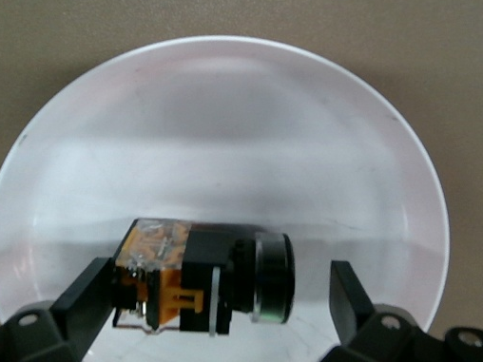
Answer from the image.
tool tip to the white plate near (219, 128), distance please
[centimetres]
6.4 cm.
